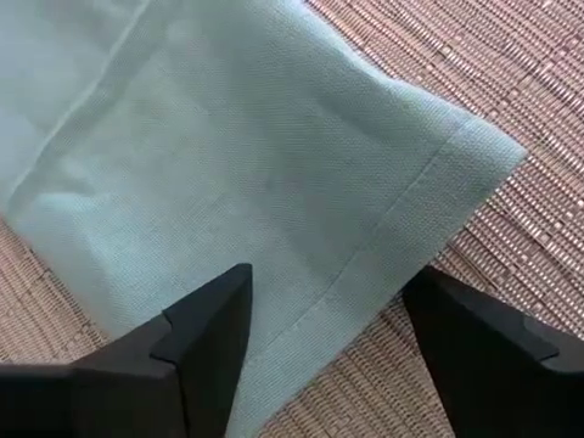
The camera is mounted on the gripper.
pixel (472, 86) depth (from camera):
4.4 in
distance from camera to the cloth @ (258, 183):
4.9 in
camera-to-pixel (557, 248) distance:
4.0 in
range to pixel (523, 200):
4.1 in
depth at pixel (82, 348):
5.5 in
